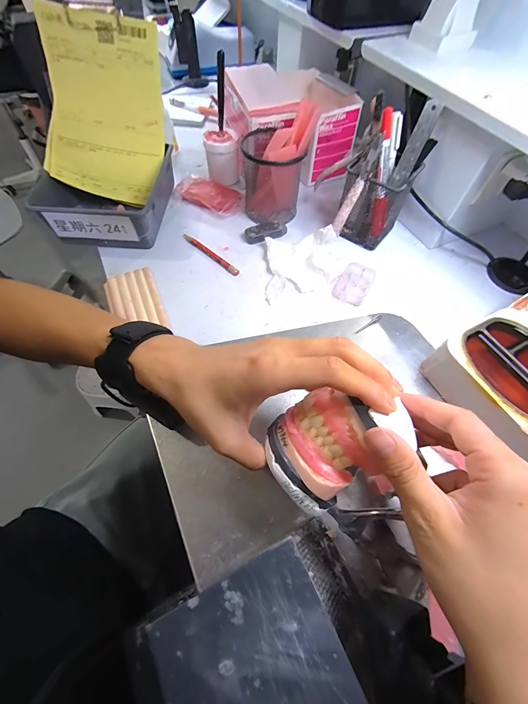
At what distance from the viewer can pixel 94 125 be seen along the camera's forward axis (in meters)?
0.430

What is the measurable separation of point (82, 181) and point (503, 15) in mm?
619

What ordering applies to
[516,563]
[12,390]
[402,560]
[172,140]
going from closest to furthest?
[516,563]
[402,560]
[172,140]
[12,390]

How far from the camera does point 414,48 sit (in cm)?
40.4

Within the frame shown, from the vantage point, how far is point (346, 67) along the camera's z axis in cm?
52.1

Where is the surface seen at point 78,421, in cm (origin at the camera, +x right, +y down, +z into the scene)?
(-79.7, 30.0, 128.2)

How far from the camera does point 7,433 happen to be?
4.055ft

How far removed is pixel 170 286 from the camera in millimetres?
393

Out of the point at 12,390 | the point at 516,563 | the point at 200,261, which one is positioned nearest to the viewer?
the point at 516,563

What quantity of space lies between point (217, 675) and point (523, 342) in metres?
0.370

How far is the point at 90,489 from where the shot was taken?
0.447 m

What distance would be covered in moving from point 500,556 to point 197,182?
1.805 feet

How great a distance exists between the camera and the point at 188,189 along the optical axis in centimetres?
47.5

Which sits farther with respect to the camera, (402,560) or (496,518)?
(402,560)

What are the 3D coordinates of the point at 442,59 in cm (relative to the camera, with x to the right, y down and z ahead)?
(23.5, -38.6, 39.4)

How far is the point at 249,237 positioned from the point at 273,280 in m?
0.089

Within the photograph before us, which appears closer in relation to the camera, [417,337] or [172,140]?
[417,337]

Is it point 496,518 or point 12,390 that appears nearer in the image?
point 496,518

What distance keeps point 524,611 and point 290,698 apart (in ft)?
0.387

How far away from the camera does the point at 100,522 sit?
0.428 meters

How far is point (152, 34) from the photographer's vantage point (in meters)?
0.371

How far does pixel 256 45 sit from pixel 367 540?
108.7 centimetres

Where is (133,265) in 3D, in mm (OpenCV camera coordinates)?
(-182, -121, 418)
